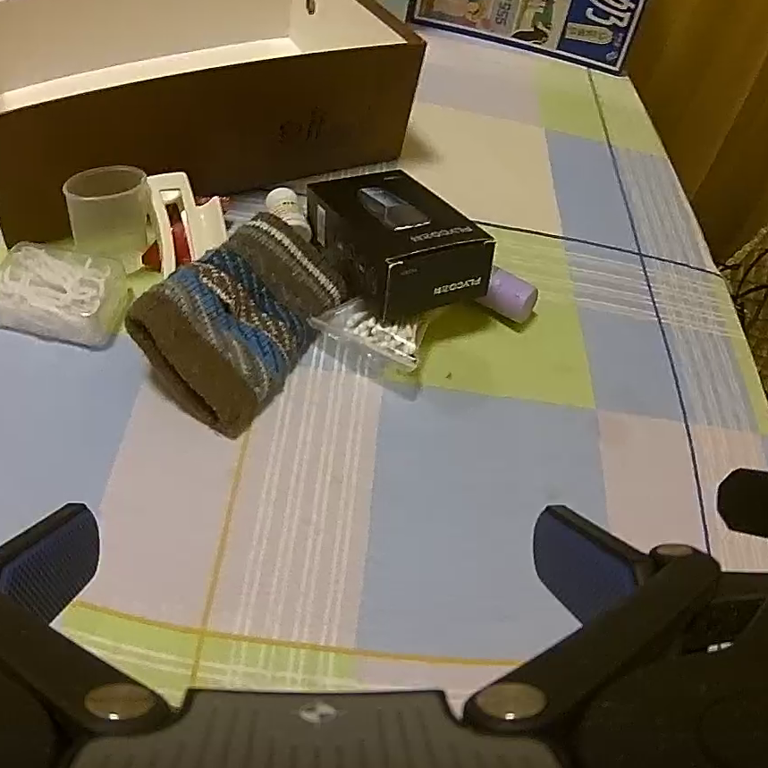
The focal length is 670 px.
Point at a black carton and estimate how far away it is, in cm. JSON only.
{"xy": [390, 234], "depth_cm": 40.9}
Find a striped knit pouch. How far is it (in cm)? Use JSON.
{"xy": [226, 327], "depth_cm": 39.0}
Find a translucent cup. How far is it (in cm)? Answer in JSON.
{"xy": [107, 202], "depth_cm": 40.4}
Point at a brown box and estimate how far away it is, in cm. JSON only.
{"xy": [241, 69], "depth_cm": 42.8}
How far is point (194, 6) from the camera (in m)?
0.609
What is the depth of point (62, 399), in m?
0.383
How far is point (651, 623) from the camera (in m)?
0.071
